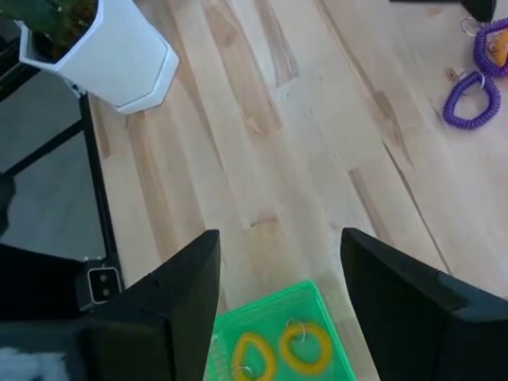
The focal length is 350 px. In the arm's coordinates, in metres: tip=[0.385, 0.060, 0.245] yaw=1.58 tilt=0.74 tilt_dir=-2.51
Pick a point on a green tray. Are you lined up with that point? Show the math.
Green tray: at (261, 318)
Going straight down, the gripper lands at: (388, 260)
Error right in the image ≈ -0.129 m
Error up in the image ≈ -0.059 m
Image right, in the arm's axes = (cos(yaw), sin(yaw)) = (cos(1.58), sin(1.58)) = (-0.009, 1.000)
Image up, in the arm's axes = (-sin(yaw), cos(yaw)) = (-1.000, -0.009)
Move = error right × image right + error up × image up = -0.129 × (-0.009, 1.000) + (-0.059) × (-1.000, -0.009) = (0.060, -0.128) m
Goal = tip + move = (0.385, 0.060) + (0.060, -0.128) = (0.445, -0.068) m
Distance to move = √(0.060² + (-0.128)²) = 0.141 m
Lined up (within 0.02 m)? 0.141 ≥ 0.02, so no
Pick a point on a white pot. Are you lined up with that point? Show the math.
White pot: at (121, 62)
Going straight down, the gripper lands at: (388, 260)
Error right in the image ≈ -0.266 m
Error up in the image ≈ 0.226 m
Image right, in the arm's axes = (cos(yaw), sin(yaw)) = (cos(1.58), sin(1.58)) = (-0.009, 1.000)
Image up, in the arm's axes = (-sin(yaw), cos(yaw)) = (-1.000, -0.009)
Move = error right × image right + error up × image up = -0.266 × (-0.009, 1.000) + 0.226 × (-1.000, -0.009) = (-0.224, -0.268) m
Goal = tip + move = (0.385, 0.060) + (-0.224, -0.268) = (0.161, -0.208) m
Distance to move = √((-0.224)² + (-0.268)²) = 0.349 m
Lined up (within 0.02 m)? 0.349 ≥ 0.02, so no
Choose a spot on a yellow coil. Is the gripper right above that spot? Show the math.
Yellow coil: at (296, 331)
Going straight down, the gripper lands at: (388, 260)
Error right in the image ≈ -0.091 m
Error up in the image ≈ -0.070 m
Image right, in the arm's axes = (cos(yaw), sin(yaw)) = (cos(1.58), sin(1.58)) = (-0.009, 1.000)
Image up, in the arm's axes = (-sin(yaw), cos(yaw)) = (-1.000, -0.009)
Move = error right × image right + error up × image up = -0.091 × (-0.009, 1.000) + (-0.070) × (-1.000, -0.009) = (0.071, -0.090) m
Goal = tip + move = (0.385, 0.060) + (0.071, -0.090) = (0.456, -0.030) m
Distance to move = √(0.071² + (-0.090)²) = 0.115 m
Lined up (within 0.02 m)? 0.115 ≥ 0.02, so no
